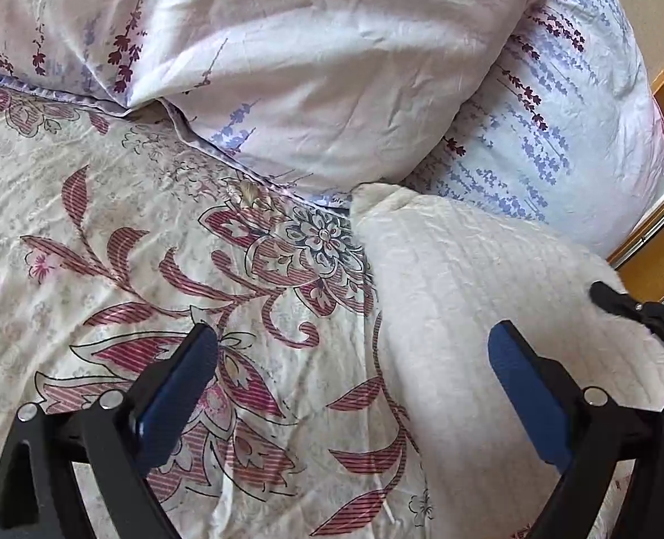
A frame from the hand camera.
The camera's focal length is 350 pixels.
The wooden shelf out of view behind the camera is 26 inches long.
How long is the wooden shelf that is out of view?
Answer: 26 inches
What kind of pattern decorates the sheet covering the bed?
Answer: Flowers and leaves
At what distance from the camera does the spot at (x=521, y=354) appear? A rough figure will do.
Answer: approx. 9 cm
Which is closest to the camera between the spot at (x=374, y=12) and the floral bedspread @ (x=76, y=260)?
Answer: the floral bedspread @ (x=76, y=260)
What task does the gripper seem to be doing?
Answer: Handling a cream knitted item on a bed
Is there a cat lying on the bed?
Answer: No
